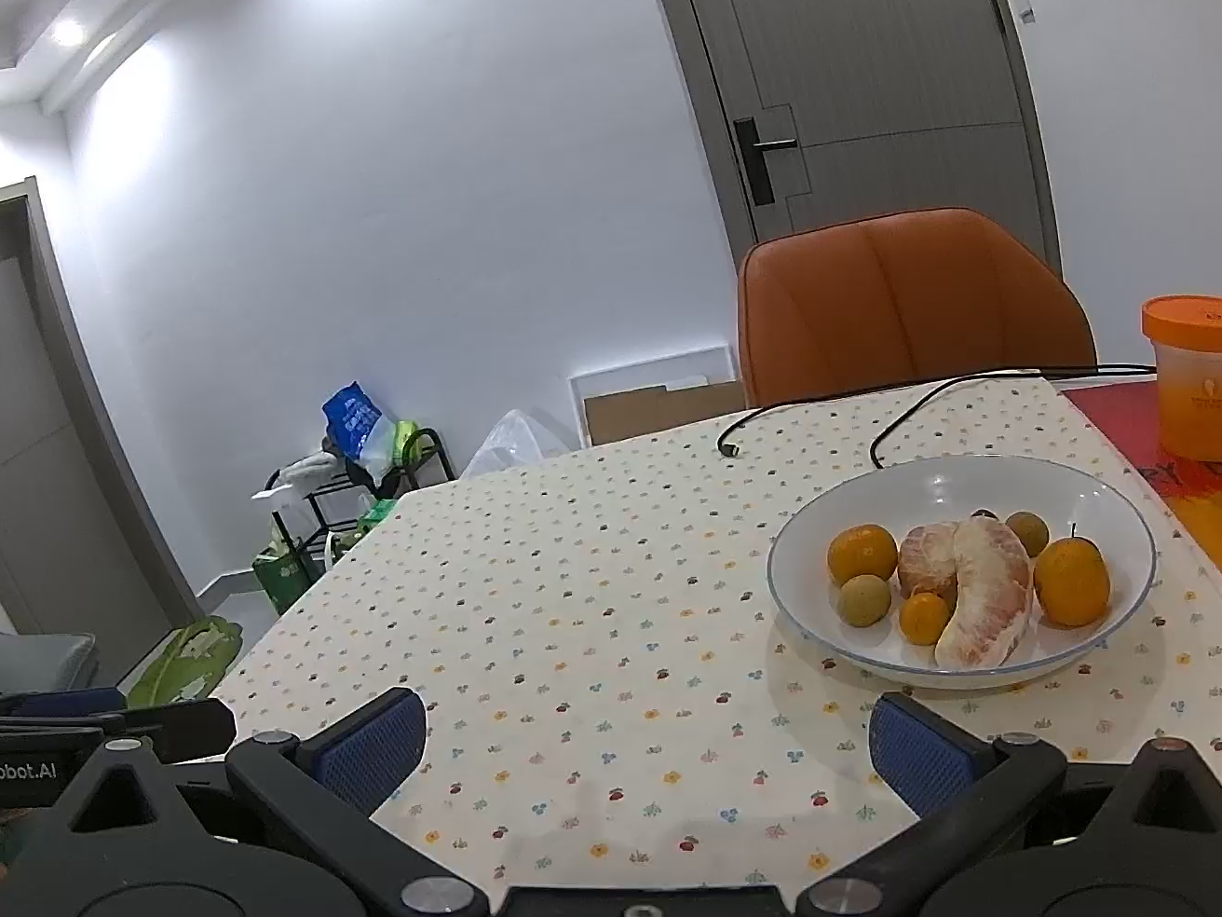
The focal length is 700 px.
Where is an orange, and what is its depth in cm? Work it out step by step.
Location: (864, 550)
Edges: (827, 559), (896, 549)
Size in the image = sqrt((896 - 827)^2 + (559 - 549)^2) = 70 px
True size ≈ 3.8 cm
Distance from the camera = focal length * true size / size in the image = 700 * 3.8 / 70 = 38.0 cm
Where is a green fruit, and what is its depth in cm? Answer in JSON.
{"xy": [864, 601], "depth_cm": 33.8}
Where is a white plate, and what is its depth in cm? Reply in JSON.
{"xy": [947, 487], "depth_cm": 40.5}
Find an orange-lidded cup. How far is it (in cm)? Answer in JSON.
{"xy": [1206, 340], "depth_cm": 34.3}
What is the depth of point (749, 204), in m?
1.62
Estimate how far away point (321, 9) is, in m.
1.48
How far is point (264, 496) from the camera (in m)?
2.02
